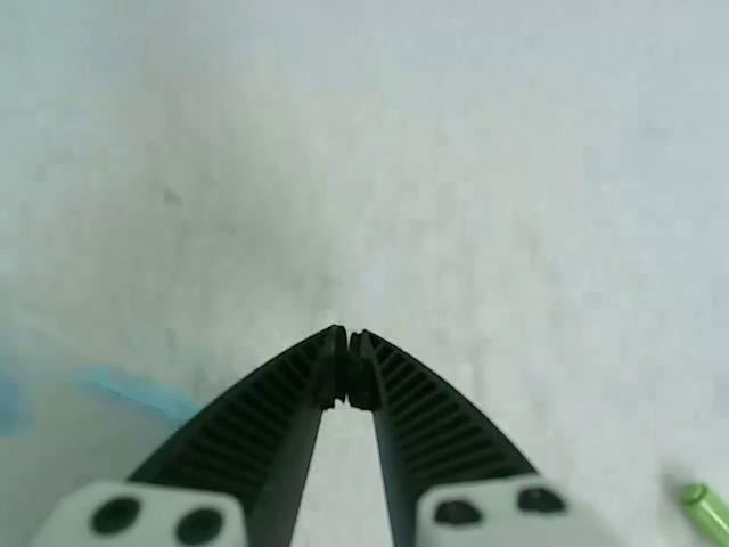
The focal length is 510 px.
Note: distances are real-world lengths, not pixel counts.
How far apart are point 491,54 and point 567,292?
0.345ft

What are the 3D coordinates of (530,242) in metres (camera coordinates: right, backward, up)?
(0.063, -0.209, 0.013)

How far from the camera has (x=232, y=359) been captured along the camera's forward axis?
0.21 meters

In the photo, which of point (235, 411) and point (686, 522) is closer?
point (235, 411)

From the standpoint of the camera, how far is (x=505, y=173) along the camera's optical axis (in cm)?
21.3

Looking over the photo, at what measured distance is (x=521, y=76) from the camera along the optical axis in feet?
0.71

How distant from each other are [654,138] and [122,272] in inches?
8.93

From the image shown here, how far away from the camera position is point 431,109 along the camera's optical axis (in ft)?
0.71

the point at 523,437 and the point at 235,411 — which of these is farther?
the point at 523,437

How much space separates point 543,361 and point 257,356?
0.11 meters

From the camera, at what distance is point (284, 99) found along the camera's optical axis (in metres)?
0.22

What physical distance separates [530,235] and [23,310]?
0.695 feet

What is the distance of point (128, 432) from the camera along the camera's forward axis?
0.21 metres

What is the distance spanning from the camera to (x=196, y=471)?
86 millimetres

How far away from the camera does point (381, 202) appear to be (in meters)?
0.21

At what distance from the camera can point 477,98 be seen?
0.711 feet

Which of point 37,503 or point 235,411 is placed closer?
point 235,411

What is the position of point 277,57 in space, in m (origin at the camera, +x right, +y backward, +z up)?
(-0.042, -0.222, 0.093)

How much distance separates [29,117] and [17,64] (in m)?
0.03

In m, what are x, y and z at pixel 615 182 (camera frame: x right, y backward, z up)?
(0.098, -0.211, 0.037)

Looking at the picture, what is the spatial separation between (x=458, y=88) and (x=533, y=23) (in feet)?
0.14
